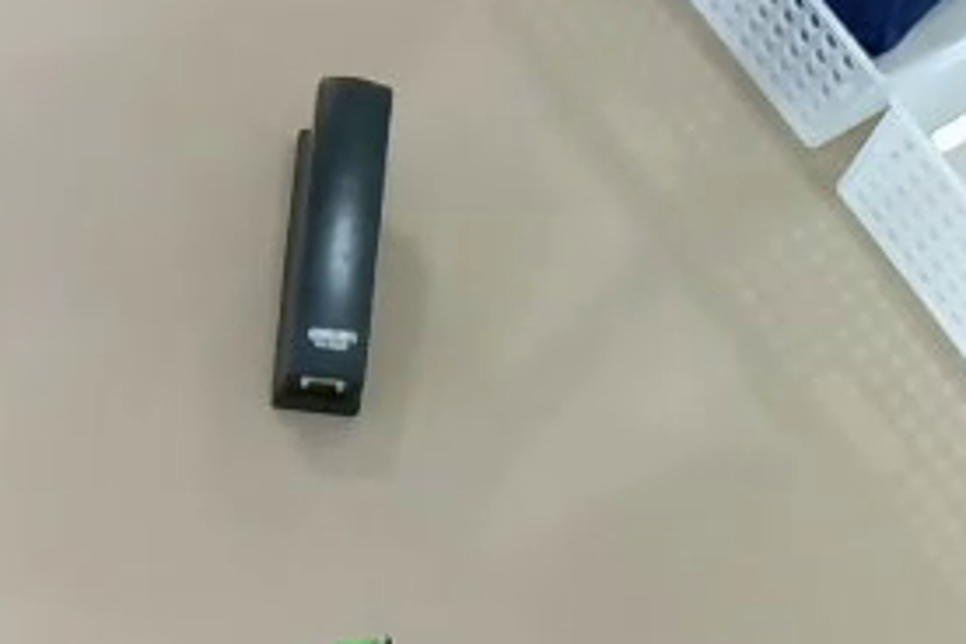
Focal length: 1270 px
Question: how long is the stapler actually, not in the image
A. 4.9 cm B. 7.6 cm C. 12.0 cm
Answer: C.

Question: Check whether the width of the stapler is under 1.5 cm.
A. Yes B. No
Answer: B.

